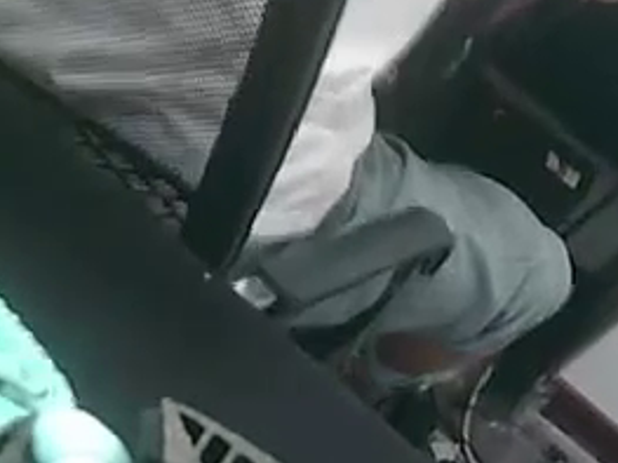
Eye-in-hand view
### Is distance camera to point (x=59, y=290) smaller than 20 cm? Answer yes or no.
no

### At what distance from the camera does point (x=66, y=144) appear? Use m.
I'd say 0.447 m.

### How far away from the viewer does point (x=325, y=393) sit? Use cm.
42.6 cm from the camera.

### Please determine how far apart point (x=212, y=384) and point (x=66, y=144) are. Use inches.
It comes to 4.9 in.

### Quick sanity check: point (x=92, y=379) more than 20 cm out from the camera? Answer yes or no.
yes

